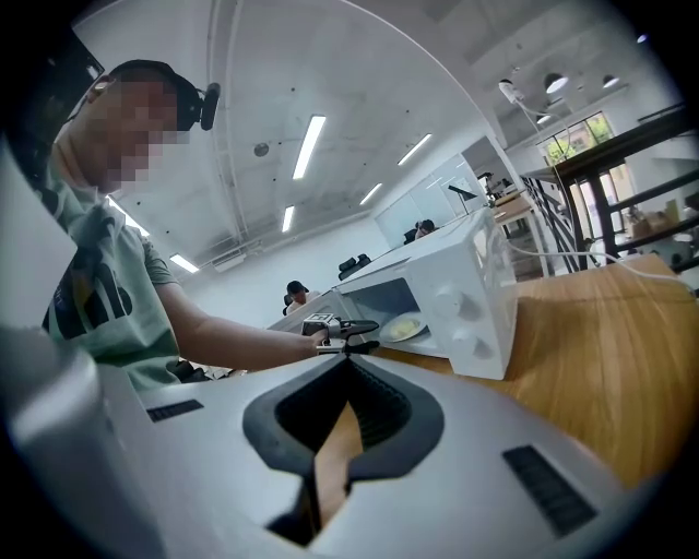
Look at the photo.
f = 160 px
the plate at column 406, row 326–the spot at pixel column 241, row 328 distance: 0.44 m
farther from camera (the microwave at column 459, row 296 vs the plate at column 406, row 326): the plate
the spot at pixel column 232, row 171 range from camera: 2.13 m
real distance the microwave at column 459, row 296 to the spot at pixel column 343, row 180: 5.92 m
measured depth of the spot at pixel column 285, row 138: 2.35 m
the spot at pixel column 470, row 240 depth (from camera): 0.18 m
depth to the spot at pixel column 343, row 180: 5.06 m
